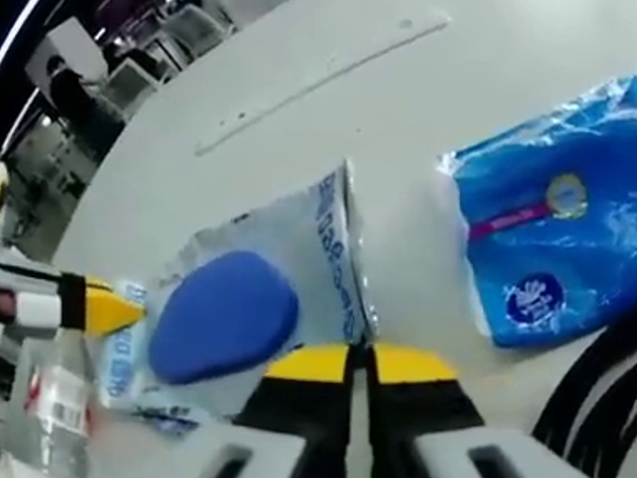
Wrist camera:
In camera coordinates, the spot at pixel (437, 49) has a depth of 24.3 centimeters.
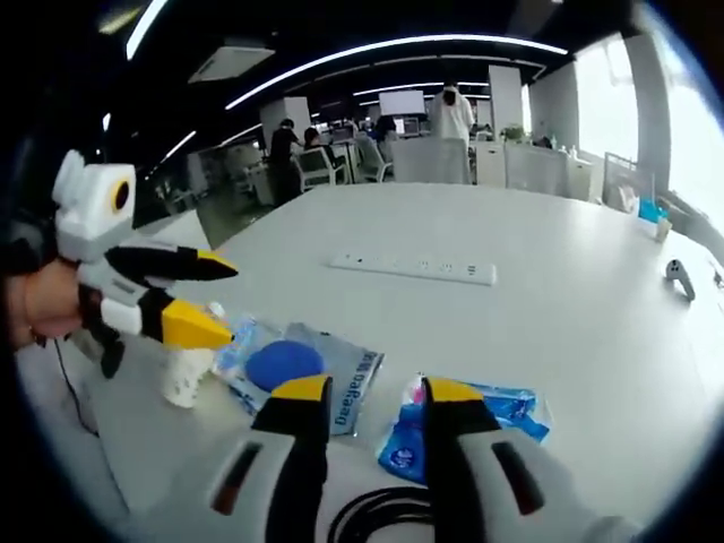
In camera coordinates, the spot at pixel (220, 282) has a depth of 45.2 centimeters.
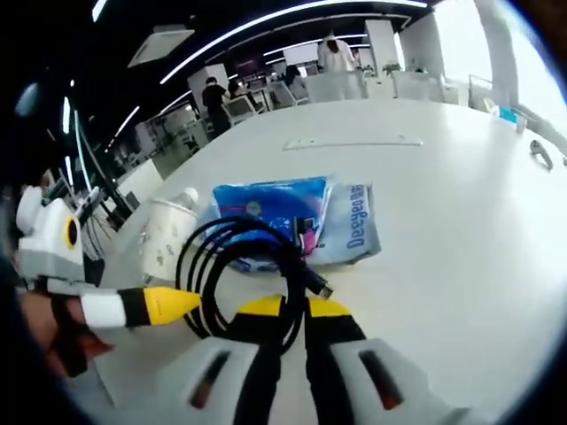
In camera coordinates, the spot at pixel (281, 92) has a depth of 231.8 centimeters.
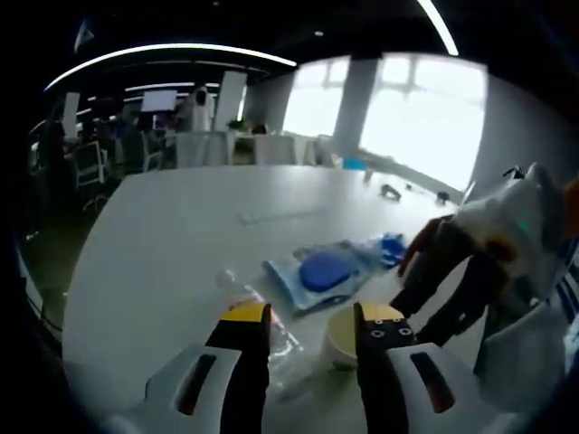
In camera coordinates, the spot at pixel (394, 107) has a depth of 215.6 centimeters.
